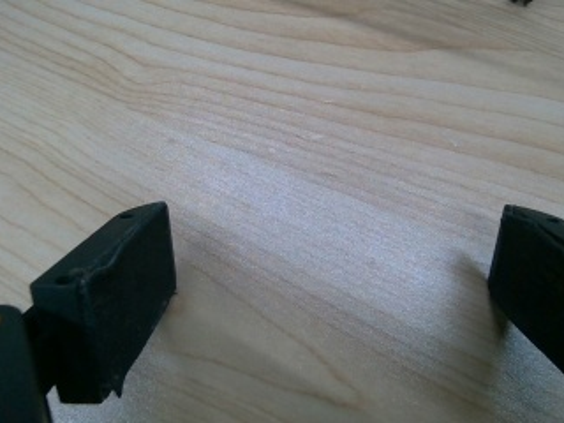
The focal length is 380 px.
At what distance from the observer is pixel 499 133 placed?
11.9cm

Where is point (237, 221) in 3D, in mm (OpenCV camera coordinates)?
(-13, 3, 109)

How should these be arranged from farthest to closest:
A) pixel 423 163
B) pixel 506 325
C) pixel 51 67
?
pixel 51 67, pixel 423 163, pixel 506 325

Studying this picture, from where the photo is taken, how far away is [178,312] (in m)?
0.098

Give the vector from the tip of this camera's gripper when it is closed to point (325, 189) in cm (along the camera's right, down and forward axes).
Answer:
(-0.1, -1.3, 0.0)

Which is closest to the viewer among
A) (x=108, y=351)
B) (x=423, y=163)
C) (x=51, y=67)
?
(x=108, y=351)

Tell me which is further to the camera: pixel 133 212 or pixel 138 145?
pixel 138 145

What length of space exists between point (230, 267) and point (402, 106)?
0.250ft

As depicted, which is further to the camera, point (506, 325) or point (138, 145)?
point (138, 145)

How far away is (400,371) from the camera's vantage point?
0.089 metres

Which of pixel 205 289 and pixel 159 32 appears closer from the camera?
pixel 205 289

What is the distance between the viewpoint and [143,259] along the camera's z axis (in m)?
0.078

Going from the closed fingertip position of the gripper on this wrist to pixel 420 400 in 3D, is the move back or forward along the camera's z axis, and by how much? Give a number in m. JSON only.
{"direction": "back", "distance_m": 0.026}

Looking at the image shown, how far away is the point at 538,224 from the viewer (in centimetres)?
7.2

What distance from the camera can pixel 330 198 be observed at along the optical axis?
11.1 centimetres

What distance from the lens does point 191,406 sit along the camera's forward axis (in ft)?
0.289

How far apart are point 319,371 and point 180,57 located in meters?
0.115

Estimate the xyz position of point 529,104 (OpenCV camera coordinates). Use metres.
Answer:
(0.082, -0.036, 0.123)

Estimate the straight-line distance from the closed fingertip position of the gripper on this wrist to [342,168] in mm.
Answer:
20

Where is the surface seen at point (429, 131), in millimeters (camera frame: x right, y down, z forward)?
(47, -26, 120)

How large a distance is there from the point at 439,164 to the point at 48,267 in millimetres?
115

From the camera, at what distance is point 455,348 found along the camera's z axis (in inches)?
3.58

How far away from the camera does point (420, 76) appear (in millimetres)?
130

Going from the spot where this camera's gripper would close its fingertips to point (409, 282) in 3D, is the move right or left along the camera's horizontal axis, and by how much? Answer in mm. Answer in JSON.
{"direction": "right", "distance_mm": 20}

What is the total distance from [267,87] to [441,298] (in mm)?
87

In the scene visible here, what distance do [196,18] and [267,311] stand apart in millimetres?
115

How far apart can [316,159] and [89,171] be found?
69 millimetres
